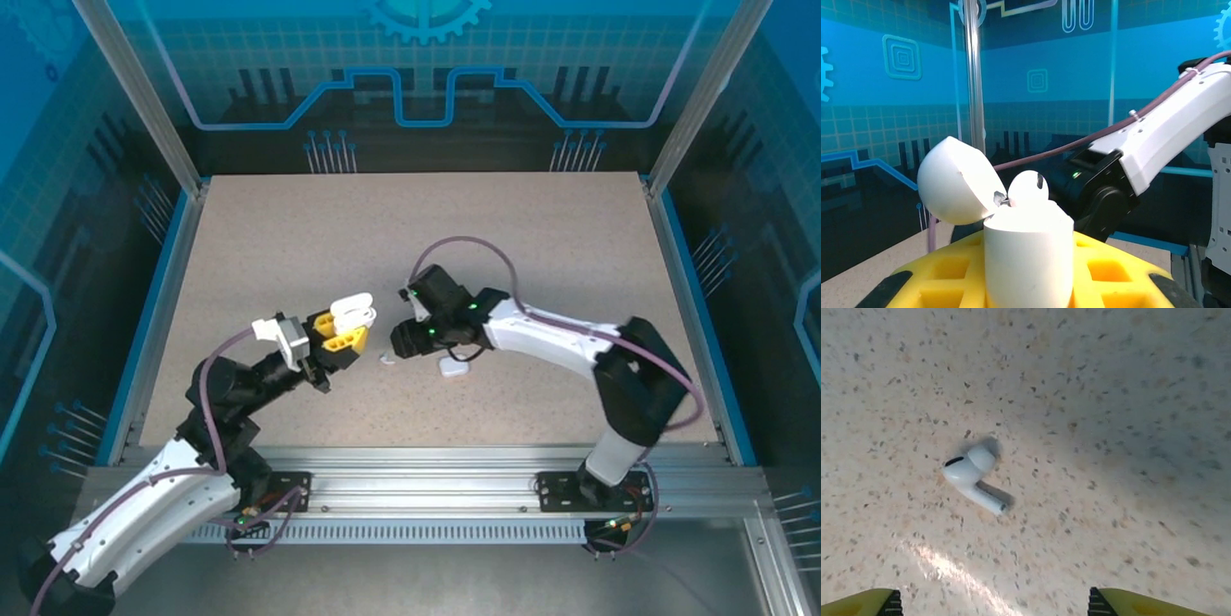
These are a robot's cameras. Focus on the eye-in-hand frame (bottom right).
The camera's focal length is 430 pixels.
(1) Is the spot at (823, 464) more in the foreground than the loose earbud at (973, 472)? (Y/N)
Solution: N.
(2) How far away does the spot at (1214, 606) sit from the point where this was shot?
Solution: 0.163 meters.
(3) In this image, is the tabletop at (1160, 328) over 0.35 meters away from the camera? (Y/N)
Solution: N.
